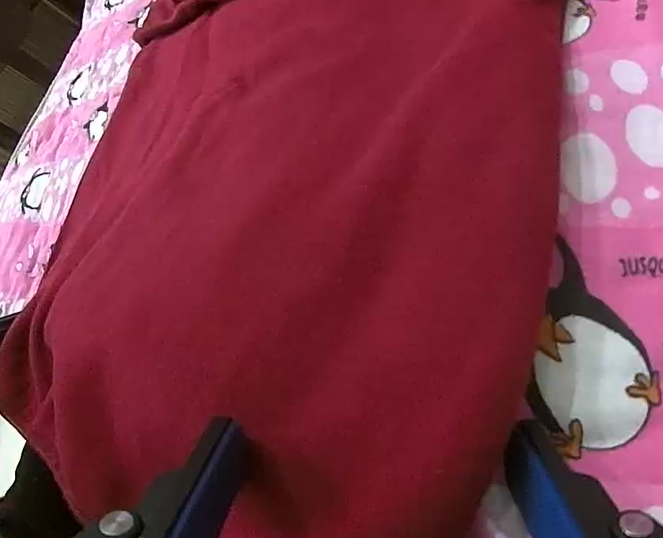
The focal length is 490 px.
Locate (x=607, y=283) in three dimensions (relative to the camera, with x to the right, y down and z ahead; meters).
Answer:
(0.073, 0.003, 0.114)

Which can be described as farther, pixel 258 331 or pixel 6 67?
pixel 6 67

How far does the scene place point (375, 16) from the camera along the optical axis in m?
0.21

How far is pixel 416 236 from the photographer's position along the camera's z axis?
13.2cm

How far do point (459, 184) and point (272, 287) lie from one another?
0.06 metres

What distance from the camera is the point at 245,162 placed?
192 millimetres

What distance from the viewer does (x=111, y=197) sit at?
10.67 inches

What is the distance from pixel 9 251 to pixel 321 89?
0.38 meters

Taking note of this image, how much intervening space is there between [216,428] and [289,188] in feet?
0.29

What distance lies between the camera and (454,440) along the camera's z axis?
0.10 metres

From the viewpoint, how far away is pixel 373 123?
0.17m

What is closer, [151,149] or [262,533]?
[262,533]

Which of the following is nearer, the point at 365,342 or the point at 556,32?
the point at 365,342

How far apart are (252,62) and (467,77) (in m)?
0.14

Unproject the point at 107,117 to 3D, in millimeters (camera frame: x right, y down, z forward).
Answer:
(-200, -136, 385)

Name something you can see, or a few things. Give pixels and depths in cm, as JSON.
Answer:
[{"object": "garment", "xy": [313, 202], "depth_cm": 15.5}]

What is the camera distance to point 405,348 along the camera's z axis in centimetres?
12.0

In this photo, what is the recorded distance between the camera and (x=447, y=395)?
0.11m
